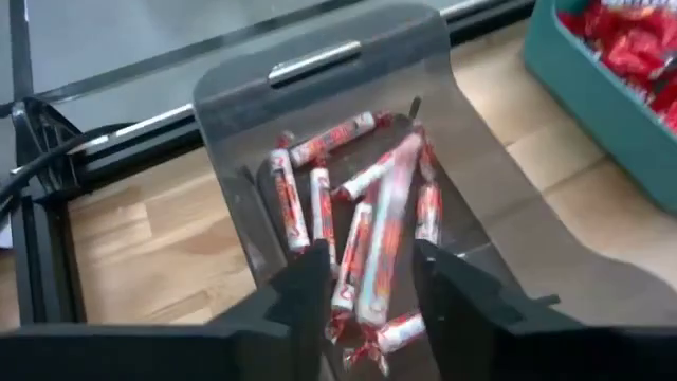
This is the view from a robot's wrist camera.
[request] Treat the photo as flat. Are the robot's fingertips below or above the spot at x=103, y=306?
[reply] Above.
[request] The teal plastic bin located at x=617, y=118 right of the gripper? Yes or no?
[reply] Yes.
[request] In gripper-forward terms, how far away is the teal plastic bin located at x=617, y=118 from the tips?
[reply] 0.119 meters.
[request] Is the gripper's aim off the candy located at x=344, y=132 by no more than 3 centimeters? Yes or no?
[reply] Yes.
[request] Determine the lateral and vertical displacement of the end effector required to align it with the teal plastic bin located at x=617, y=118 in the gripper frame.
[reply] Right by 0.162 meters, up by 0.028 meters.
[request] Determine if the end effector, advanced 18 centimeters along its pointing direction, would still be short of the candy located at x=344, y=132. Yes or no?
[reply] No.
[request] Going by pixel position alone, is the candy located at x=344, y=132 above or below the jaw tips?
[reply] Above.
